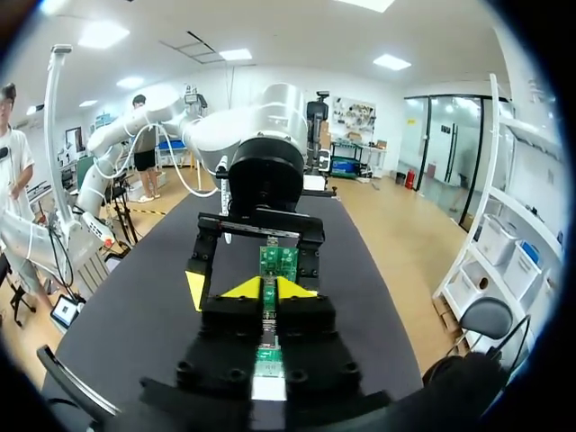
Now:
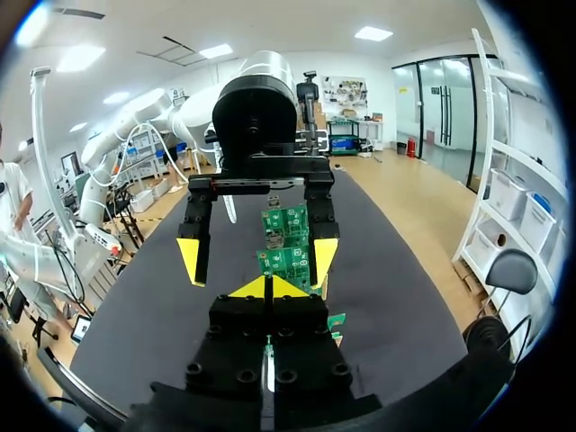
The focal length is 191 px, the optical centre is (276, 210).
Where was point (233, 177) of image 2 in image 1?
[238, 222]
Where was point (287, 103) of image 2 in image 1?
[297, 176]
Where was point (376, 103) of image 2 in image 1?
[383, 130]
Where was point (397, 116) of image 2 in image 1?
[401, 146]
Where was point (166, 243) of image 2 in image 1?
[163, 245]
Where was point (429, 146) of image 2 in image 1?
[428, 180]
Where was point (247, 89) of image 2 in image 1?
[264, 159]
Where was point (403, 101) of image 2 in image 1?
[410, 132]
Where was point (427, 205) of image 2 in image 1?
[417, 239]
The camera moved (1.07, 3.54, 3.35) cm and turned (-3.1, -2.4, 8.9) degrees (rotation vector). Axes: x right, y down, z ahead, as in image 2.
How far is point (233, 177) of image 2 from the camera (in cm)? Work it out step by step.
In image 1: (238, 222)
Lens distortion: small
Without the rotation = (238, 222) rotated by (3.1, 2.4, -8.9) degrees = (248, 217)
Disparity in y = 217 - 177 = 40 px
Pixels from centre = 217 - 210 = 7 px
Depth = (focal length * move down - pixels from centre * move ahead) / disparity = (191 * 3.54 - 7 * 3.35) / 40 = (676.14 - 23.45) / 40 = 652.69 / 40 = 16.3 cm
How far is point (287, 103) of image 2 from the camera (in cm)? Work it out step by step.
In image 1: (297, 176)
Lens distortion: too large to triangulate
Depth by eye: about 12.2 cm
